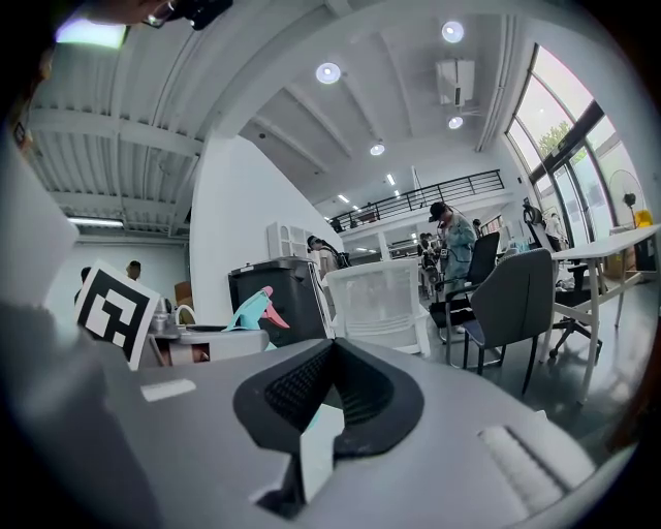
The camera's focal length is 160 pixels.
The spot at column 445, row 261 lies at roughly 148 centimeters from the camera.
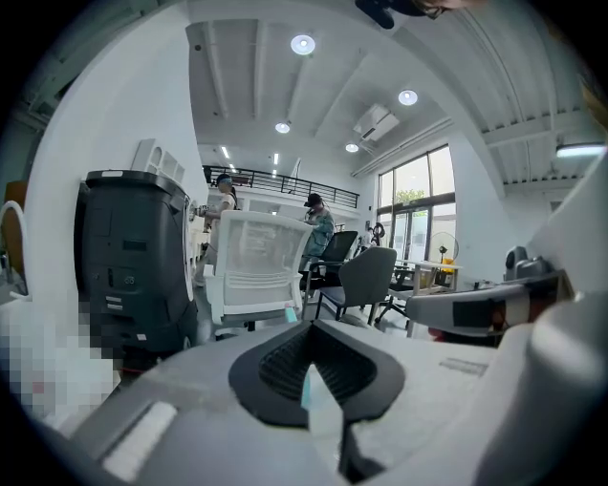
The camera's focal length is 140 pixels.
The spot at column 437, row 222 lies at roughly 317 centimeters from the camera.
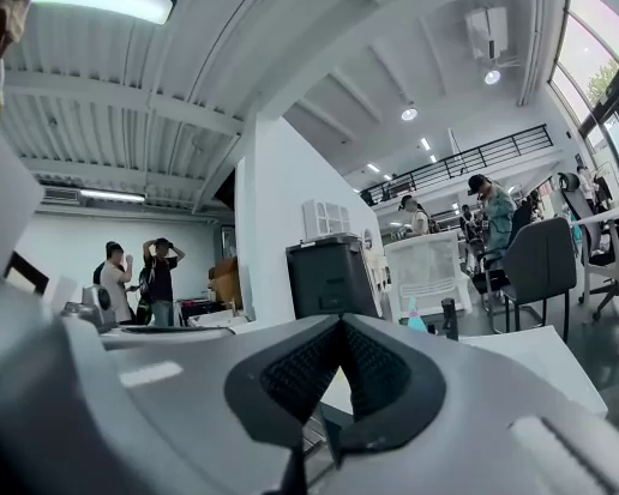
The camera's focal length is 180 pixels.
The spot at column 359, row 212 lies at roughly 414 centimeters from the camera.
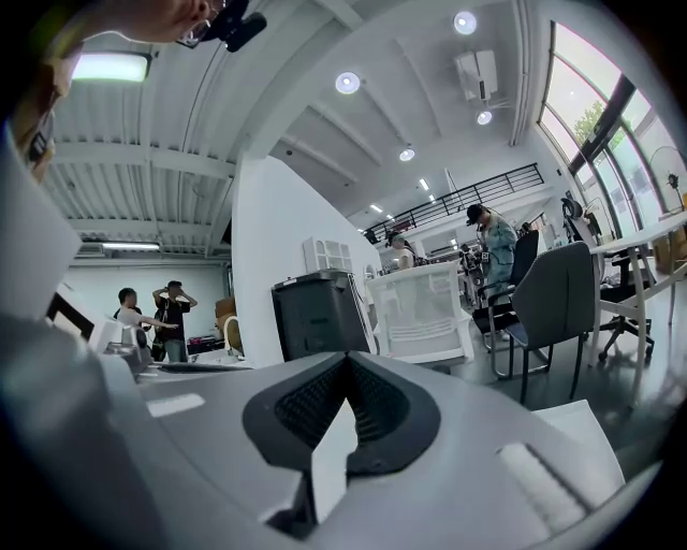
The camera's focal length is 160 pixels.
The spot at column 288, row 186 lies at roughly 273 centimeters from the camera.
